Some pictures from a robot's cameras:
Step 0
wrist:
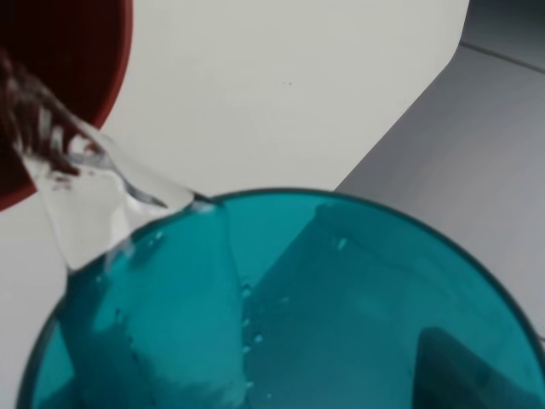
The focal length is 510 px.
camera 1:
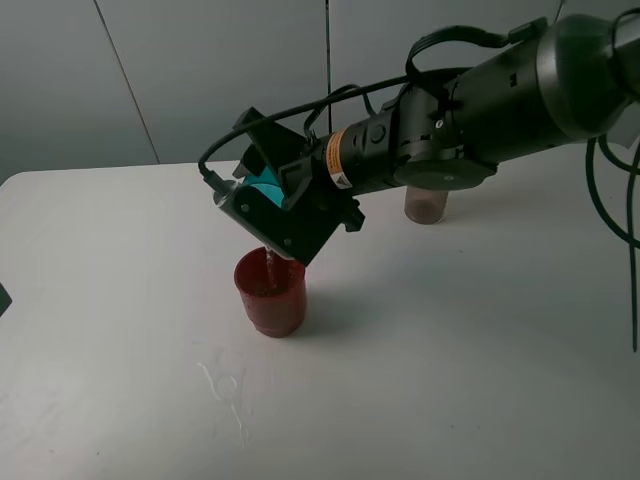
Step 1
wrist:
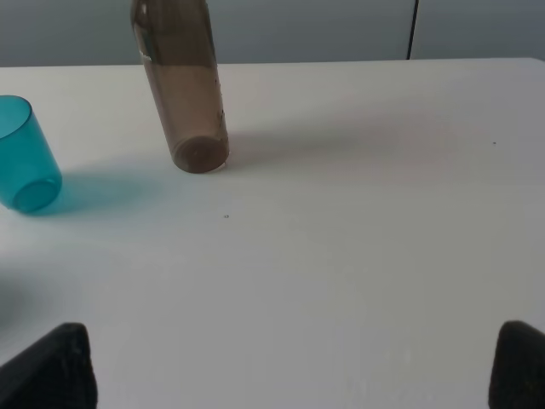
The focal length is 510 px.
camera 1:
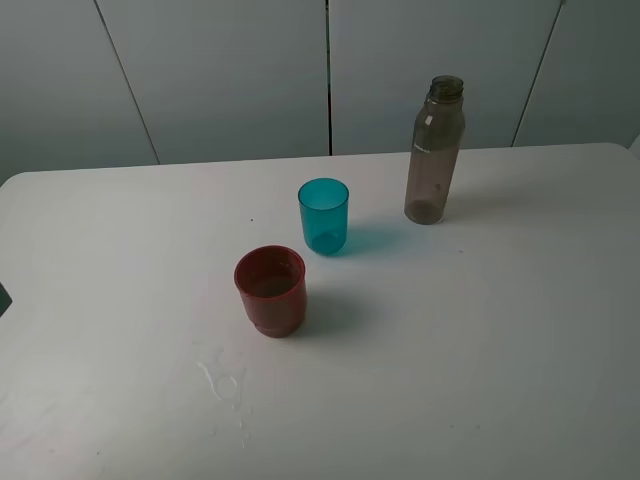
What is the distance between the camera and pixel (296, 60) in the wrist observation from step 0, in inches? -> 13.6 inches
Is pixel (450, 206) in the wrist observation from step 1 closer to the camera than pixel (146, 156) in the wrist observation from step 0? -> no
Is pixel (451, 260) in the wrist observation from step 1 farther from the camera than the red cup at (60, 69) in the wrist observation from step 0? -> yes
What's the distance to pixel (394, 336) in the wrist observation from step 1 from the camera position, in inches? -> 14.8 inches
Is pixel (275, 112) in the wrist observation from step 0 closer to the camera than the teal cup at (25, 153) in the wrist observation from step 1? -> yes
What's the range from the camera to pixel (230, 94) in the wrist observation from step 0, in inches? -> 12.1 inches
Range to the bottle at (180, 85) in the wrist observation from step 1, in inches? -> 16.7 inches
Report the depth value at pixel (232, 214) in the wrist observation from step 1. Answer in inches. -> 18.2 inches
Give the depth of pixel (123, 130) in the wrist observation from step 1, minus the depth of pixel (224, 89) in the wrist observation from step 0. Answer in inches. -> 10.0 inches
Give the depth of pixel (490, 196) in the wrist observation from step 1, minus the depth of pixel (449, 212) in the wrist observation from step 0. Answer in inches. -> -6.1 inches
